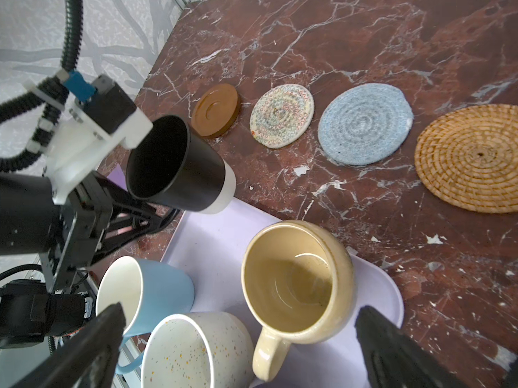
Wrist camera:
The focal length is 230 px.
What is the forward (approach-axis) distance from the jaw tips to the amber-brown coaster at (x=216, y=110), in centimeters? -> 39.9 centimeters
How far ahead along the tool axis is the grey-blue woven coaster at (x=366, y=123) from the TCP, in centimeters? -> 22.9 centimeters
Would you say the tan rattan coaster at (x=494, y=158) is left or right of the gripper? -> right
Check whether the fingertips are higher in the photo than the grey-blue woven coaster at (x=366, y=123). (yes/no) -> no
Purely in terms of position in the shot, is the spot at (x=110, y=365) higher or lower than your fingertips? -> lower
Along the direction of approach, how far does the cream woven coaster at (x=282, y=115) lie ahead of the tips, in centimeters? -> 30.8 centimeters
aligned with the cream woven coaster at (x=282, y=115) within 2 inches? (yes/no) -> no
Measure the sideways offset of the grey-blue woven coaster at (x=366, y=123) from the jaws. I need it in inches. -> 6.5 inches to the right
